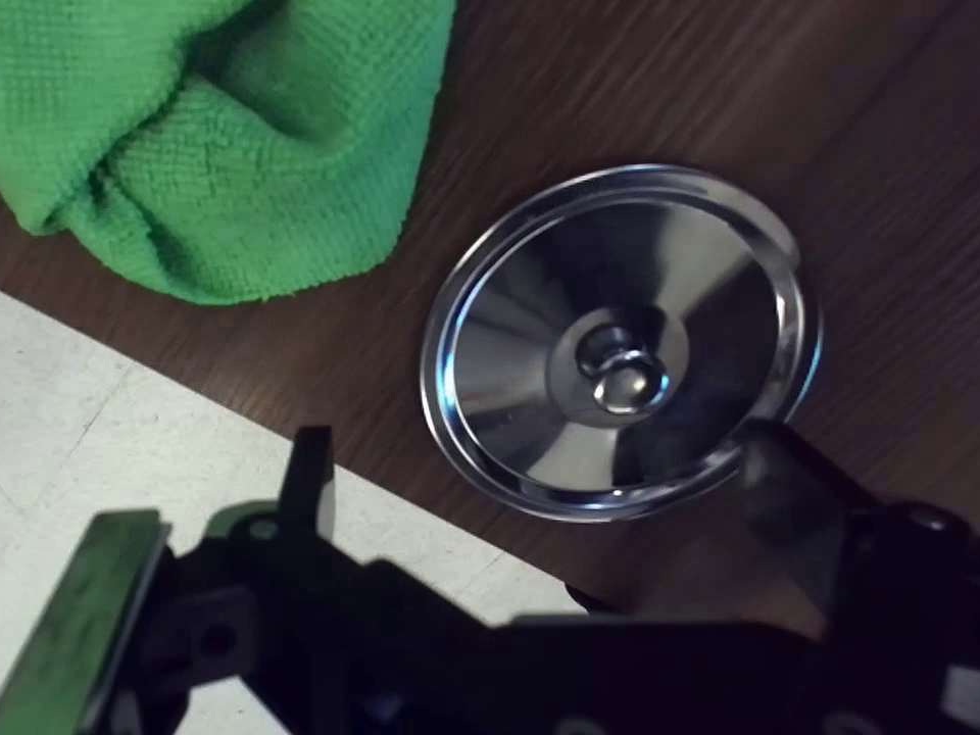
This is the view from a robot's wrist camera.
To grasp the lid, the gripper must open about 9.5 cm.
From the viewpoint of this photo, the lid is 18.3 cm away.
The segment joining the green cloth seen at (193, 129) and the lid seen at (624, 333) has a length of 10.8 cm.
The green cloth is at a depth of 14.4 cm.
